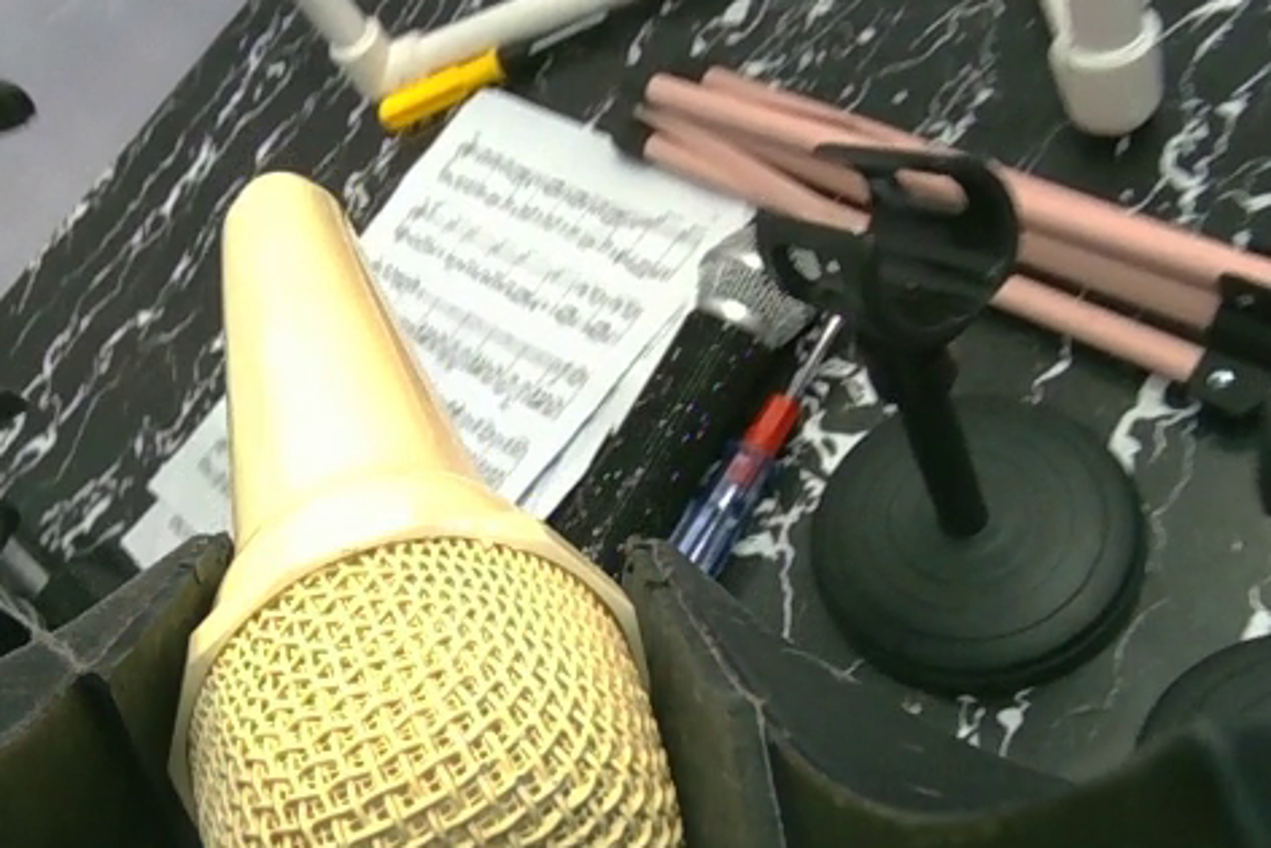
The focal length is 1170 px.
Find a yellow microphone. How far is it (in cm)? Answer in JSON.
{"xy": [416, 763], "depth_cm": 9.6}
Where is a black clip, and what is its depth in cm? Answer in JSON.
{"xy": [1266, 329], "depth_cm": 37.2}
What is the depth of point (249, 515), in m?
0.140
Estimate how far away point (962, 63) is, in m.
0.533
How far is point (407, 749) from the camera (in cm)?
9.6
